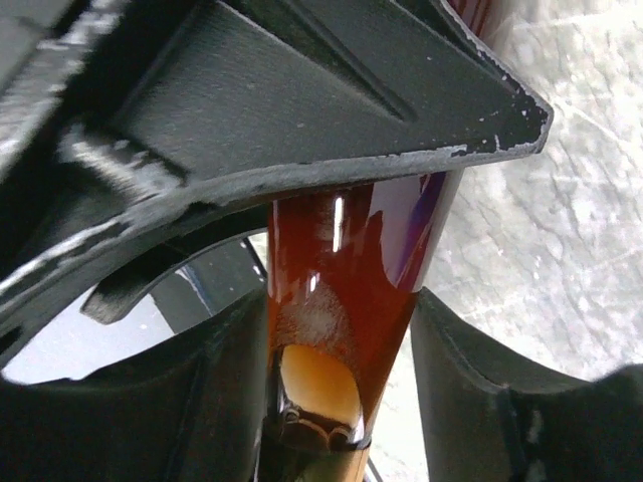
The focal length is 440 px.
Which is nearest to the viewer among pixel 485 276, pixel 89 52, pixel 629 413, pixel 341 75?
pixel 629 413

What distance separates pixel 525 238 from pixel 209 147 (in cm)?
21.4

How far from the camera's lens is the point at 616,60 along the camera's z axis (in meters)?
0.19

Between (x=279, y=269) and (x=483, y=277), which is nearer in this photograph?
(x=279, y=269)

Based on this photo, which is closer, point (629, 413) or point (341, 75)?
point (629, 413)

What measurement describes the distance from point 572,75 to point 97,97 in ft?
0.69

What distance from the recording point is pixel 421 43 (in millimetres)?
87

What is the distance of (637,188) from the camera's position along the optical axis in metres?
0.20

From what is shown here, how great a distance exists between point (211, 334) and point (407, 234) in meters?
0.05

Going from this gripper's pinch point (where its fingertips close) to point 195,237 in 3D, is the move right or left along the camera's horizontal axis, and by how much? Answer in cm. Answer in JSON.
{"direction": "left", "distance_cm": 4.8}

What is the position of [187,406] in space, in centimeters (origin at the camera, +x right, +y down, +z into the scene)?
(-2.4, 3.0, 8.1)

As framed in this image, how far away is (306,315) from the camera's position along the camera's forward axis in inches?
4.81

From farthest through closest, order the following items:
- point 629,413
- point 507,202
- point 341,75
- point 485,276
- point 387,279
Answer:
point 485,276 → point 507,202 → point 387,279 → point 341,75 → point 629,413

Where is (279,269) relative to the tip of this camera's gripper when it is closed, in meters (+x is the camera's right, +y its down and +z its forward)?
(-0.018, -0.010, -0.026)

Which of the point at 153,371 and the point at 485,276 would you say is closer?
the point at 153,371

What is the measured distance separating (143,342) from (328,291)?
34.0 centimetres

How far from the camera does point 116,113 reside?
0.226ft

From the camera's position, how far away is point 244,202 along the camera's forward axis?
76mm

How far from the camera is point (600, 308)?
0.774 feet

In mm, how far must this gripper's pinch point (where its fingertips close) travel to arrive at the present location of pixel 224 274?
205

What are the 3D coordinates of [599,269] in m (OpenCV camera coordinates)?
(0.153, 0.016, 0.228)

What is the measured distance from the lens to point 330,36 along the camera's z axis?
0.263 ft

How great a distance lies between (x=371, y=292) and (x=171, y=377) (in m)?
0.06

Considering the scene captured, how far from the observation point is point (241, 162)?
72 mm

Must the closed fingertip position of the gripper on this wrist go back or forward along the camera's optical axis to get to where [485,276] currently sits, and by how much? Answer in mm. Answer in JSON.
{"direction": "forward", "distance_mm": 107}

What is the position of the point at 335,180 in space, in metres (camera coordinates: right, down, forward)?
(0.003, -0.011, 0.079)
